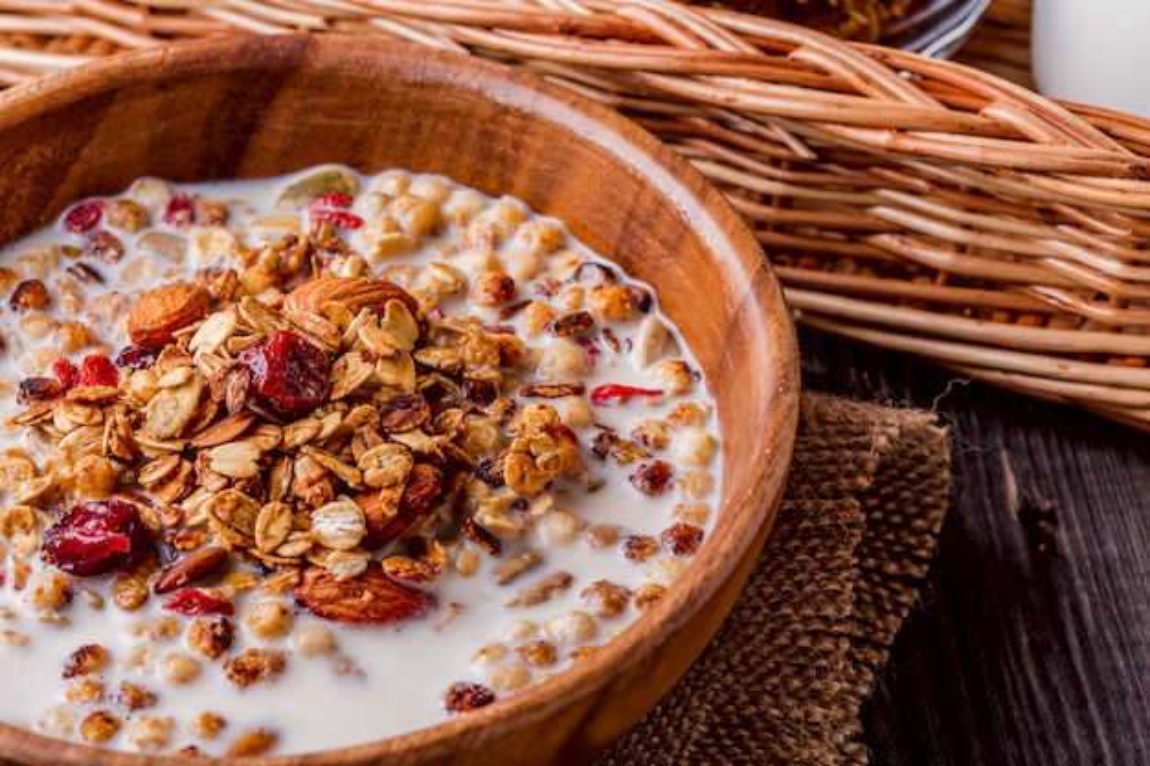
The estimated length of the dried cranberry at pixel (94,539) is 1.5 cm.
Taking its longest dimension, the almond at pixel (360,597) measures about 2.2 cm.
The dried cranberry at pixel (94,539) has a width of 1.1 cm.
